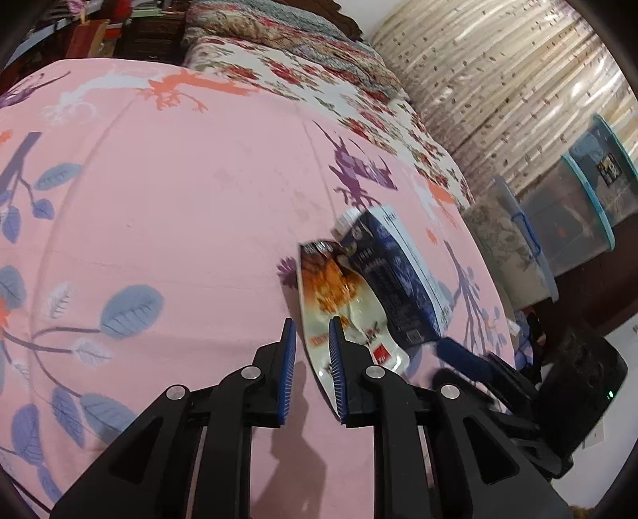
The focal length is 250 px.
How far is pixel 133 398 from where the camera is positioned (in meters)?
0.089

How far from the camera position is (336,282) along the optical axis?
0.568ft

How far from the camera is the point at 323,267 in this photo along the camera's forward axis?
6.62 inches

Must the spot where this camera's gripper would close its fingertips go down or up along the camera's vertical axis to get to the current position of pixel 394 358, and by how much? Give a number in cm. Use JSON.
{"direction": "down", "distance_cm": 4.4}

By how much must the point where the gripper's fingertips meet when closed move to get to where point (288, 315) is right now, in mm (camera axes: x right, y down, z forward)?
(-16, -2, 36)

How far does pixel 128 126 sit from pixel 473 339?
0.529 metres

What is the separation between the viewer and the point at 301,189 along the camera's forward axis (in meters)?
0.244

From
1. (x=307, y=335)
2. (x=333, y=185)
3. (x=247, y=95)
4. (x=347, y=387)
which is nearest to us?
(x=347, y=387)

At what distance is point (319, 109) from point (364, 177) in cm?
43.3

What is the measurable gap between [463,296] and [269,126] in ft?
1.303

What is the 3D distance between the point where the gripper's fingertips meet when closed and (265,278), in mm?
59

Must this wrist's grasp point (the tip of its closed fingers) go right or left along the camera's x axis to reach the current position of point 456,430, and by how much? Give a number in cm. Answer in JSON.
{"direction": "right", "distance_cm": 4.0}

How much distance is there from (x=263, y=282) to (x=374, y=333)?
97mm

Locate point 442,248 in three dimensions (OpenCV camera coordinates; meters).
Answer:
(0.231, -0.034, 0.392)

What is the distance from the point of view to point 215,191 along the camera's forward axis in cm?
18.2

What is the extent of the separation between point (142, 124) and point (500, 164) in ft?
5.410

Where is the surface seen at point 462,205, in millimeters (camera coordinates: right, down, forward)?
(738, -309, 1012)

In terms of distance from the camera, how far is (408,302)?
0.188 m

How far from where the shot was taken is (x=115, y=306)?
104 mm

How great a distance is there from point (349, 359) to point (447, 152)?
1.619 meters

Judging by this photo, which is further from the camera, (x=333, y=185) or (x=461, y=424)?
(x=333, y=185)

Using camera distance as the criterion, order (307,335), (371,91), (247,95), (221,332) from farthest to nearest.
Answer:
(371,91)
(247,95)
(307,335)
(221,332)

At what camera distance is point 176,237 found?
0.146 meters

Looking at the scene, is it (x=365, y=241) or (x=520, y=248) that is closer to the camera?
(x=365, y=241)

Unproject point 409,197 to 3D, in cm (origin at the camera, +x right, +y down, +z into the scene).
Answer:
(18.4, -13.3, 42.5)

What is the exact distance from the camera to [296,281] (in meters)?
0.184
